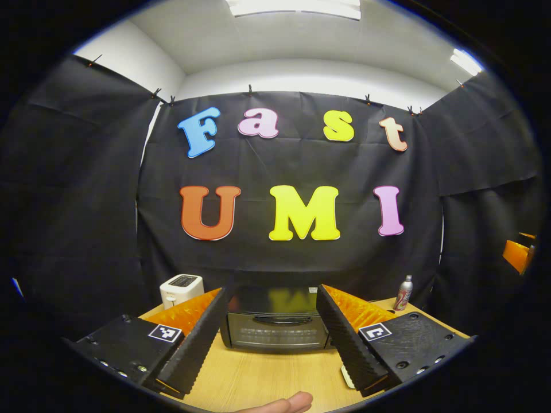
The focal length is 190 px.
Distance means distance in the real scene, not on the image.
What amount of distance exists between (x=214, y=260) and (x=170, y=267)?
0.278 meters

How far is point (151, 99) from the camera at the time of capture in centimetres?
80.5

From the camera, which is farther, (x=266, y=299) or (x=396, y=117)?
(x=396, y=117)

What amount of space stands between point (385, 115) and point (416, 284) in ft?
4.274

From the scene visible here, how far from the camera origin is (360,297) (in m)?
0.816

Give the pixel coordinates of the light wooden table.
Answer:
(263, 379)

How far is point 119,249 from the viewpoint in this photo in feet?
2.161

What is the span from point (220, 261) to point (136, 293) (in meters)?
0.572

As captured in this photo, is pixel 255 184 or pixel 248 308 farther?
pixel 255 184

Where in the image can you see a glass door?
(279, 324)

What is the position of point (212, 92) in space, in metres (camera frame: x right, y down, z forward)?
(-0.483, -1.007, 1.101)

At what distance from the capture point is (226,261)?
2.795ft

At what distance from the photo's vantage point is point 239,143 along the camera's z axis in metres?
0.945

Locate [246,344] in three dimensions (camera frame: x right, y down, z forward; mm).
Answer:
(-81, 443, 373)

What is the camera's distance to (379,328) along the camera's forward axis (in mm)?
60

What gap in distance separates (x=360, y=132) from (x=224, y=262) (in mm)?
1152

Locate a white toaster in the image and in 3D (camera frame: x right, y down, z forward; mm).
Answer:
(181, 288), at (-344, 337, 542)

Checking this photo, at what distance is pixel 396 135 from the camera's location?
0.936 m

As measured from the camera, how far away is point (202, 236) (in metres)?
0.871

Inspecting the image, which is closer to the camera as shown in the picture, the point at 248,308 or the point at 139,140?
the point at 248,308
